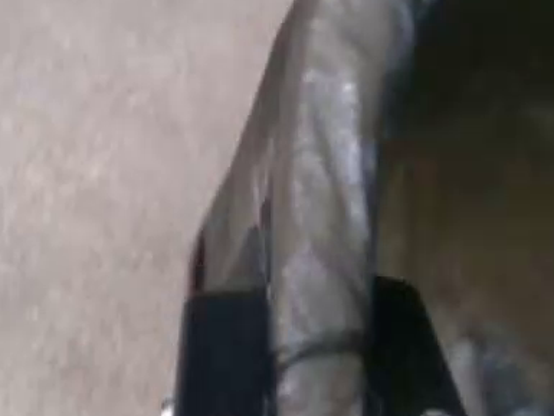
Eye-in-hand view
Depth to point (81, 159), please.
0.460 metres from the camera.

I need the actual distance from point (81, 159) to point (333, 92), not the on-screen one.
About 0.370 metres apart.

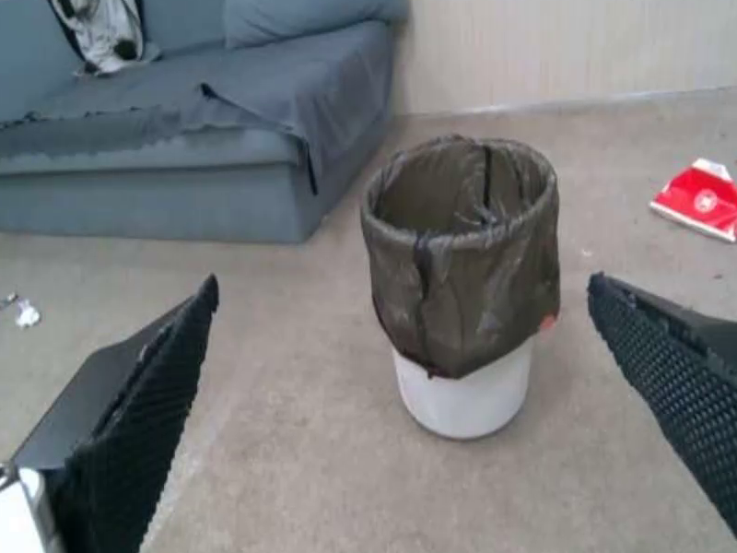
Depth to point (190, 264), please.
1.210 metres from the camera.

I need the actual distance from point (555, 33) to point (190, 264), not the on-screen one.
About 1.283 metres apart.

